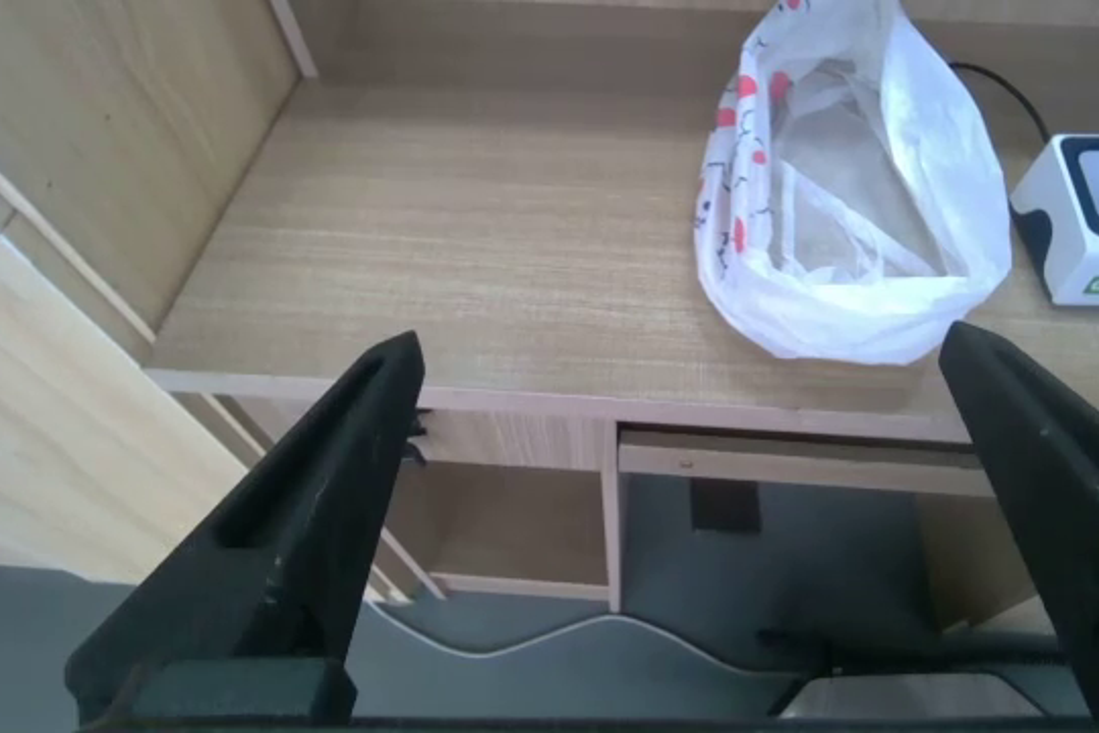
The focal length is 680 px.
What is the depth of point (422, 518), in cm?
88.2
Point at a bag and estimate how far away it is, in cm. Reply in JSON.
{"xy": [841, 204], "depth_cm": 50.4}
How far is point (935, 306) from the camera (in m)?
0.374
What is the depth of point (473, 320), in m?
0.452
